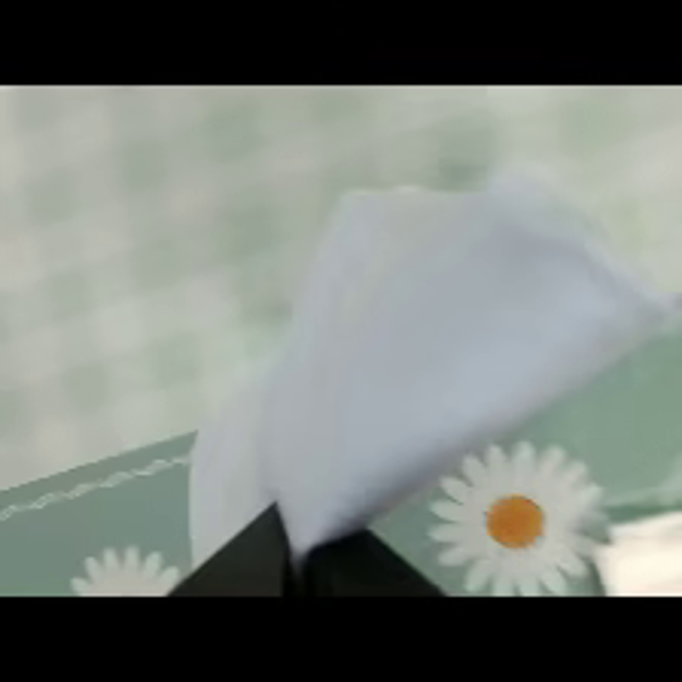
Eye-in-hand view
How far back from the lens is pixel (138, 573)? 58.7 centimetres
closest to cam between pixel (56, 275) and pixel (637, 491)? Pixel (637, 491)
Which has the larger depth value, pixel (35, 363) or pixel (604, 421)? Pixel (35, 363)
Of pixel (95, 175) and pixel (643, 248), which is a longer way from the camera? Pixel (95, 175)
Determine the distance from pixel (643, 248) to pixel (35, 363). 48.0 centimetres
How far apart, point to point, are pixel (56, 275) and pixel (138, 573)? 26.0 centimetres
